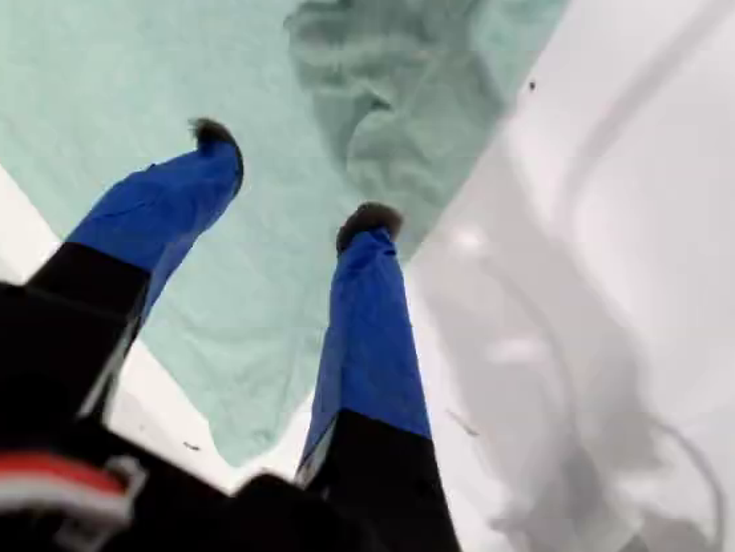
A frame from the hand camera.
Query: Tell me the distance from the viewpoint to the spot at pixel [569, 136].
Result: It's 22.2 centimeters away.
Query: Could you estimate how far the spot at pixel [550, 438] is from the camera?
Result: 28.0 centimeters from the camera.
Query: what depth is the spot at pixel [545, 343] at
Result: Estimated at 26.3 centimeters.
Query: how far between the spot at pixel [569, 136] and the spot at pixel [523, 410]
Result: It's about 11.9 centimeters.
Query: In this image, is the spot at pixel [667, 491] over 39 centimeters away from the camera? (Y/N)
Result: N
Query: Compare the depth of the spot at pixel [633, 71] and the spot at pixel [512, 515]; which is closer to the camera?
Result: The spot at pixel [633, 71] is in front.
Query: Determine whether the spot at pixel [523, 410] is located at a distance greater than 40 centimeters from the camera. (Y/N)
Result: N
